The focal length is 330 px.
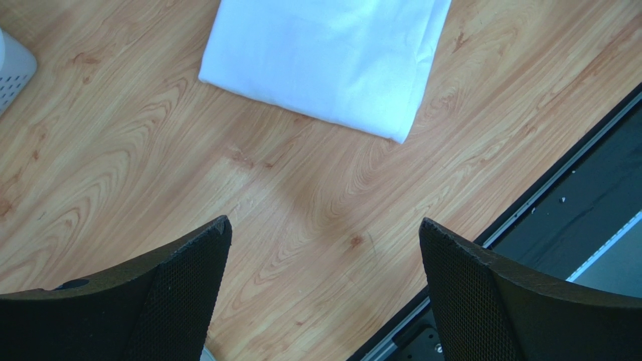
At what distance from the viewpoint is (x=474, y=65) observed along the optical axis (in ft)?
1.241

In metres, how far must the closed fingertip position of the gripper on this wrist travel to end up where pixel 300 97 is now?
0.238

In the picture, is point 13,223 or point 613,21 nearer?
point 13,223

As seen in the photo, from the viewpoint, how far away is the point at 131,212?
363 mm

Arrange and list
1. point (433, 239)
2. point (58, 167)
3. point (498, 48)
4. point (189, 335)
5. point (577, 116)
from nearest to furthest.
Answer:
point (189, 335) < point (433, 239) < point (58, 167) < point (498, 48) < point (577, 116)

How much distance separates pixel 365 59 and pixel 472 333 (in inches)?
12.65

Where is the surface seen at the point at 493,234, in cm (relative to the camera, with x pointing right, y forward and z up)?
(22.2, 42.9, -6.7)

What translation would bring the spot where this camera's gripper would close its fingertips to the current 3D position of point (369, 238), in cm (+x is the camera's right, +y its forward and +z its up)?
(5.6, 25.7, -5.0)

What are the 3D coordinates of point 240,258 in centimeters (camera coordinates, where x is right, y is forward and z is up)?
(-10.2, 39.0, -8.9)

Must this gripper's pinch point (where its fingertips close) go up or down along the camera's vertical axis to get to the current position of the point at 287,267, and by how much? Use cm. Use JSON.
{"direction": "down", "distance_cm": 8.4}

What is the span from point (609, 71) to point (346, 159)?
34.8cm

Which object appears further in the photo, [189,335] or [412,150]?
[412,150]

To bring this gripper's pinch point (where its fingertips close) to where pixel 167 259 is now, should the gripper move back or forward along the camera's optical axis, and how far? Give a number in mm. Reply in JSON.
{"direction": "back", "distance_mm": 56}

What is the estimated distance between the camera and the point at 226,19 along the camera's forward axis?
332 mm

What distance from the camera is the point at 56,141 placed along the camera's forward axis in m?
0.338

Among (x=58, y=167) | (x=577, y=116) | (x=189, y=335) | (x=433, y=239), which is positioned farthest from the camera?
(x=577, y=116)

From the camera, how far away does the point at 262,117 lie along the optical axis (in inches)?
14.17

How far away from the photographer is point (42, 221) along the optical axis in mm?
353

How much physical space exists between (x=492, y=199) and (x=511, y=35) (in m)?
0.198

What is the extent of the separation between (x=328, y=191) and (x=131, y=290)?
31.7 centimetres

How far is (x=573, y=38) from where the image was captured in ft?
1.268

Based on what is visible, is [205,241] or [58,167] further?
[58,167]

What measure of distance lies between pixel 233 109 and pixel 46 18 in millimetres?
194

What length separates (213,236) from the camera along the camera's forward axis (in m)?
0.126

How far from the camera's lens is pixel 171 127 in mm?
350

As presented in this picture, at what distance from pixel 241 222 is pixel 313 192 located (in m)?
0.091

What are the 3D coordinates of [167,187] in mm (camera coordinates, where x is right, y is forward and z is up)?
(-176, 362, -4)
